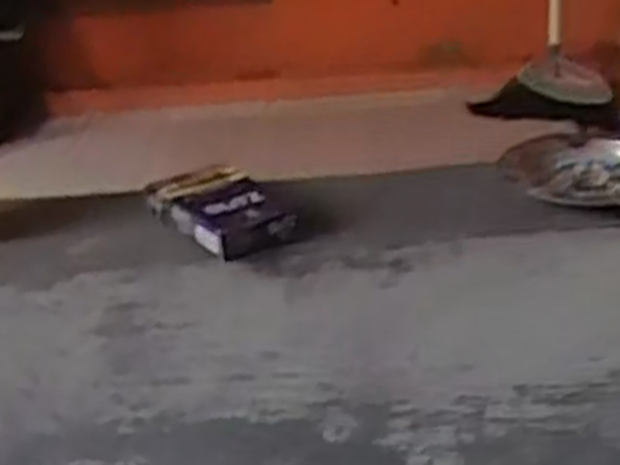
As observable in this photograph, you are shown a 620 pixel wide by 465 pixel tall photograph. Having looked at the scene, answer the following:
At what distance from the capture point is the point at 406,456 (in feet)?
2.095

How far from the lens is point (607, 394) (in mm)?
613

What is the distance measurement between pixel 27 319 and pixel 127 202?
4.16 inches

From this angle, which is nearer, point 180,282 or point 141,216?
point 180,282

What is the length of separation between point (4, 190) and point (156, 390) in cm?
180.8

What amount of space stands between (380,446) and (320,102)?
5.421 ft

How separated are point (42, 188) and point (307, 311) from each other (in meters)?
1.836

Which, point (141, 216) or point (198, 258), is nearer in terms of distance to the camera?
point (198, 258)

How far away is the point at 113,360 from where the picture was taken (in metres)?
0.616

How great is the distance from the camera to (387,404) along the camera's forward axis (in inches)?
24.52

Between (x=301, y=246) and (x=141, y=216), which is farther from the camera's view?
(x=141, y=216)

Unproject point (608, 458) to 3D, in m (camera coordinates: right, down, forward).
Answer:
(0.185, 0.140, 0.630)

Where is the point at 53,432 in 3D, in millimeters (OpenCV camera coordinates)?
(-152, 120, 638)

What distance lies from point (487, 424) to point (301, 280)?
0.148m

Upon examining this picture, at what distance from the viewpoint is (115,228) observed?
64.8 cm

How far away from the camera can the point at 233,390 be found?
62.3 cm

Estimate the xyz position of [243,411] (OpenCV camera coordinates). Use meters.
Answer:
(-0.040, 0.107, 0.630)

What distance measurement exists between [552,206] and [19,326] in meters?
0.306

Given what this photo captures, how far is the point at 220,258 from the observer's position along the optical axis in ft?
1.878

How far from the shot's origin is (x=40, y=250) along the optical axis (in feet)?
2.021

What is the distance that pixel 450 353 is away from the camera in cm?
60.4
